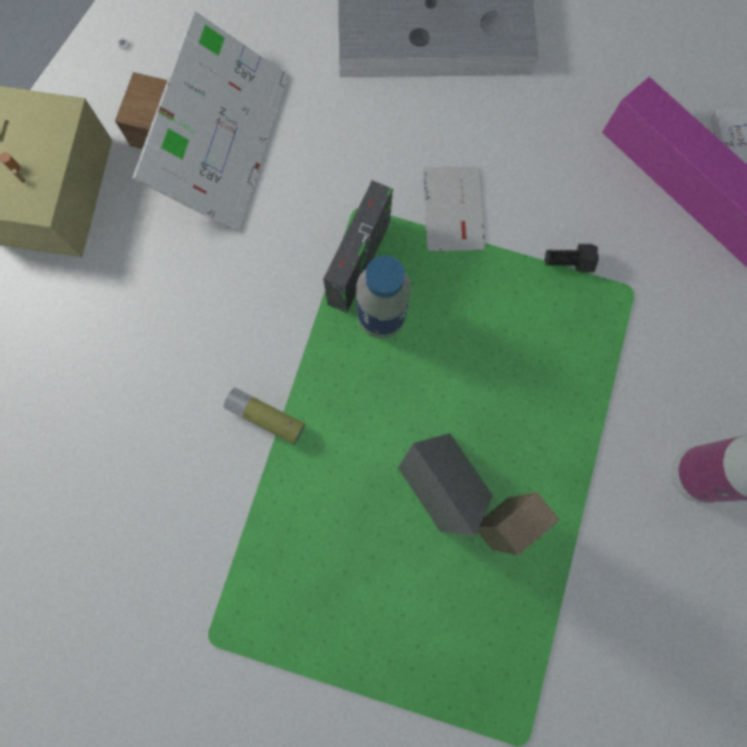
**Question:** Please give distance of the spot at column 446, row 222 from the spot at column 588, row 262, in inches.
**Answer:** 5.4

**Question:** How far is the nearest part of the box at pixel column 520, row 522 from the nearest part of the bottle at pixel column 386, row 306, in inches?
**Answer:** 6.9

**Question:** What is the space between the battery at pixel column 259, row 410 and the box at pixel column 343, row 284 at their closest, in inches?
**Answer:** 4.2

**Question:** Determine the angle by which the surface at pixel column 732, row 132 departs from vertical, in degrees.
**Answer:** 90

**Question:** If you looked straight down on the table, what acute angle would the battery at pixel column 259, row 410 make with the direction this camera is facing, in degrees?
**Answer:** 67

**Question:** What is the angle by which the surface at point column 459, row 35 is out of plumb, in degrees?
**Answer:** 90

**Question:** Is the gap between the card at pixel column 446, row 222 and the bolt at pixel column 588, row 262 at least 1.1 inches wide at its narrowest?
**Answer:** Yep

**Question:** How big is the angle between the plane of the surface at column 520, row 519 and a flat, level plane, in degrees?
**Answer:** 1

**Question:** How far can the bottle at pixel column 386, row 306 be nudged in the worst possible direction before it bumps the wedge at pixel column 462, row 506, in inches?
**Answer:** 4.0

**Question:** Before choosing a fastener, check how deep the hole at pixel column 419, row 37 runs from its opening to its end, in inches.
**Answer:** 0.9

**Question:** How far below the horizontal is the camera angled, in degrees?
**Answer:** 78

